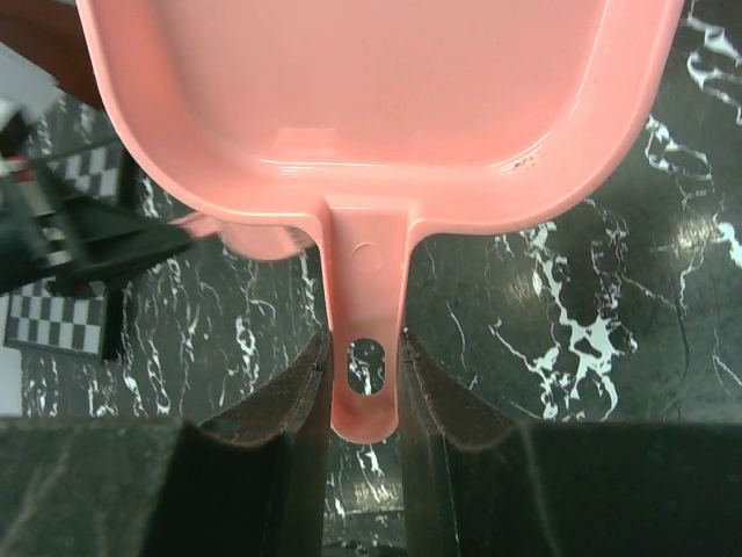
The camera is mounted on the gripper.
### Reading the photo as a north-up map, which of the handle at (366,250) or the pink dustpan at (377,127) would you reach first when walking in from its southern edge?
the handle

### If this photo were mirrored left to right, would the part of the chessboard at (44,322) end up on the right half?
yes

